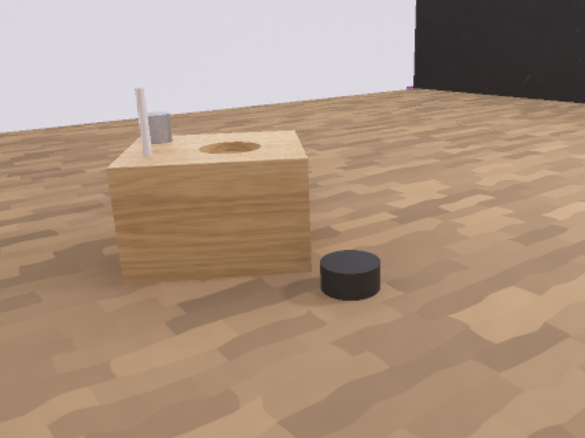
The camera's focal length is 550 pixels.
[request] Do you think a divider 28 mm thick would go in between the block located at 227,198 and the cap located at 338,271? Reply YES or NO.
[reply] NO
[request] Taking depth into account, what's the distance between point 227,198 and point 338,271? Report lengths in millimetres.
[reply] around 86 mm
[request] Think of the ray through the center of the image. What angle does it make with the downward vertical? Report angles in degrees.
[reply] around 71 degrees
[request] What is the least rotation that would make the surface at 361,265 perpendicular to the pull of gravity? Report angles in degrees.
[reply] around 1 degree
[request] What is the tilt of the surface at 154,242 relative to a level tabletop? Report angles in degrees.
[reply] around 90 degrees
